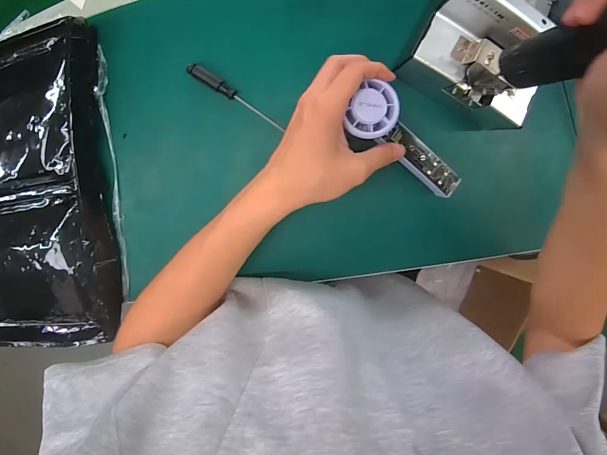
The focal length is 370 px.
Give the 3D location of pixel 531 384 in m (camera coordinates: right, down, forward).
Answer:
(0.190, 0.131, 0.245)

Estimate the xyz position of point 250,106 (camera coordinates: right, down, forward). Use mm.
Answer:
(-55, -122, 356)

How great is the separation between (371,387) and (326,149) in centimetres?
18.9

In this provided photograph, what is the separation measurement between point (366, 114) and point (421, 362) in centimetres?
22.9

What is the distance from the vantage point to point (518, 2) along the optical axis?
8.25 inches

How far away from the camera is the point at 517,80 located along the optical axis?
20.8 cm

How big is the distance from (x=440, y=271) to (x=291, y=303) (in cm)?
94.9

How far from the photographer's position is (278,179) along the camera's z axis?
0.971 feet

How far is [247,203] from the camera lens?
11.95 inches

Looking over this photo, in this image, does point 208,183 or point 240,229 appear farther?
point 208,183

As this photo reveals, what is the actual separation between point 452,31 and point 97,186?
0.379 metres

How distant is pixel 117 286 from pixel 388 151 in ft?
1.071

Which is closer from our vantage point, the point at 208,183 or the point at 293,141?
the point at 293,141

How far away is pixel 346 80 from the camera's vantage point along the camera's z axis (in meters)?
0.282

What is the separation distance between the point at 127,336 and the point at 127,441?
5.96 inches

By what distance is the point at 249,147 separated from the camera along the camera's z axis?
36.9 cm

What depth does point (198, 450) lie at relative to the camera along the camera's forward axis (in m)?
0.184

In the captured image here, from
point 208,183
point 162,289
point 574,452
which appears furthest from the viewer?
point 208,183

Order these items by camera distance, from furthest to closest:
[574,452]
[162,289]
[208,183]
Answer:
[208,183] → [162,289] → [574,452]

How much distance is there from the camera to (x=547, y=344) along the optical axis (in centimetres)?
27.9

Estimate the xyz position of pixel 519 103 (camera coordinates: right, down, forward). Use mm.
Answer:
(197, -120, 286)

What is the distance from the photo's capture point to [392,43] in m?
0.338
